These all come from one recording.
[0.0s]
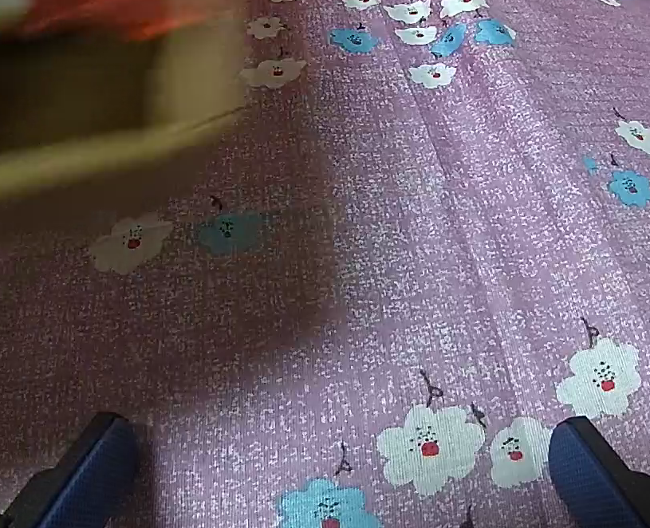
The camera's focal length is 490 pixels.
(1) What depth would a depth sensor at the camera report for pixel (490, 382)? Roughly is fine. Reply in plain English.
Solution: I'd say 12 centimeters.
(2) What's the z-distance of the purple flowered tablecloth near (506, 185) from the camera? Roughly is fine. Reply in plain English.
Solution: The purple flowered tablecloth near (506, 185) sits about 16 centimeters away.
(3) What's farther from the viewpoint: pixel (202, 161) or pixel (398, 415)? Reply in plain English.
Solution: Pixel (202, 161) is further away.
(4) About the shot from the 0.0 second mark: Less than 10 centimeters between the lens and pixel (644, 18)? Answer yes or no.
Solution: No.
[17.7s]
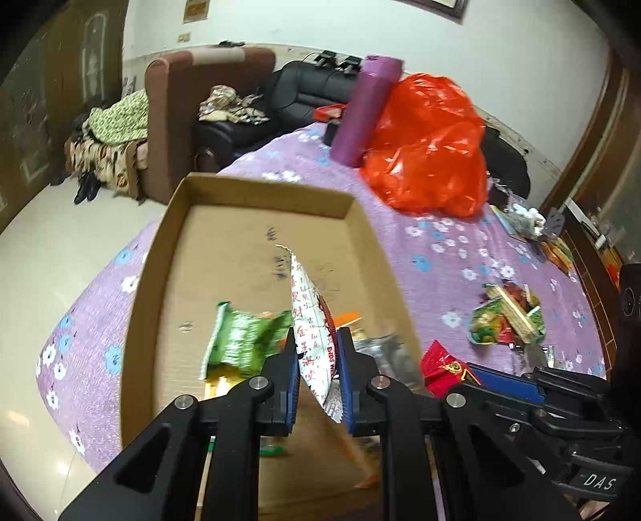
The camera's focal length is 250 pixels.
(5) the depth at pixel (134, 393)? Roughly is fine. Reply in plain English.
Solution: Its depth is about 11 centimeters.
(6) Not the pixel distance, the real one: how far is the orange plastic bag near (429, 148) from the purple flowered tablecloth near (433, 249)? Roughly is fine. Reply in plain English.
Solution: Roughly 15 centimeters.
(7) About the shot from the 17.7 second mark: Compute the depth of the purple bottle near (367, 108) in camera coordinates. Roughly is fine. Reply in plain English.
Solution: I'd say 34 centimeters.
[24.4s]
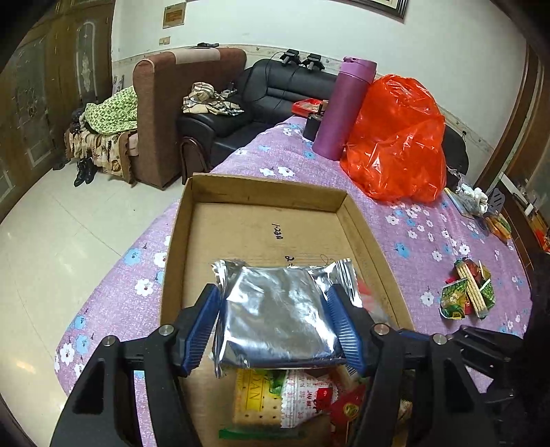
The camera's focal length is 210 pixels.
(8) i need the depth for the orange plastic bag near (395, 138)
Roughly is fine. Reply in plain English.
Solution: That's 30 centimeters.
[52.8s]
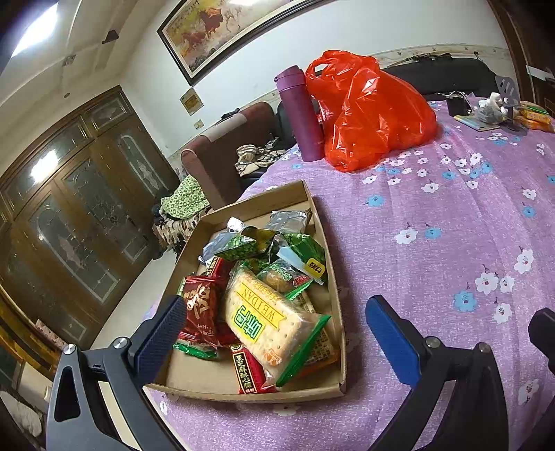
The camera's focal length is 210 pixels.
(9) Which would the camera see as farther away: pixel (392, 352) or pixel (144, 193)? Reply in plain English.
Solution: I'd go with pixel (144, 193).
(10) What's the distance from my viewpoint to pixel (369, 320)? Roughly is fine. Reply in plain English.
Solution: The camera is 10 centimeters from pixel (369, 320).
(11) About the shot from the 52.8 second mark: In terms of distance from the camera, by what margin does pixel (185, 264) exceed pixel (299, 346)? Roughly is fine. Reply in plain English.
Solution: Close to 18 centimeters.
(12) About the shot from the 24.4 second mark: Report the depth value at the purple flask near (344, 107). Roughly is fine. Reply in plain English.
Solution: 32 centimeters.
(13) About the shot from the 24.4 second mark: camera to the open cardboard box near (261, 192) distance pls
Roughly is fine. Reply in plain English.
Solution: 25 centimeters.
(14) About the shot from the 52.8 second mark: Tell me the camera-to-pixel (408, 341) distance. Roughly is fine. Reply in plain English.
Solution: Approximately 6 centimeters.
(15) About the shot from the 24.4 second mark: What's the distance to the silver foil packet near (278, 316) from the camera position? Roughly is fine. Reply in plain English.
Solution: 10 centimeters from the camera.
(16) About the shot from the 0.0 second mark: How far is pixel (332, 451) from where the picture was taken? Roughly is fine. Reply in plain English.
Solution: Maybe 11 centimeters.
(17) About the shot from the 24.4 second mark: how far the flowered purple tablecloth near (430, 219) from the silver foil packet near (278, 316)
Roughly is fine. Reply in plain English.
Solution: Roughly 39 centimeters.
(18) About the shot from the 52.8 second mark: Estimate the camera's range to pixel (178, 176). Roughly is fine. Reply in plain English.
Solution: Pixel (178, 176) sits about 311 centimeters away.
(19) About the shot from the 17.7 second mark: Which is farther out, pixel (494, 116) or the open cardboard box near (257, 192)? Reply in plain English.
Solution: Pixel (494, 116) is further.
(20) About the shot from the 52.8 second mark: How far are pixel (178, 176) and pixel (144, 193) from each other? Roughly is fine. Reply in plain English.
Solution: 65 centimeters or so.
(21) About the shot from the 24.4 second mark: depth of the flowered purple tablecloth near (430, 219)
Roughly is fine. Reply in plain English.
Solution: Its depth is about 33 centimeters.
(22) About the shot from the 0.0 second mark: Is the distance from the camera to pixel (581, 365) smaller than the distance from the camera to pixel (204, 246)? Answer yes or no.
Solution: Yes.
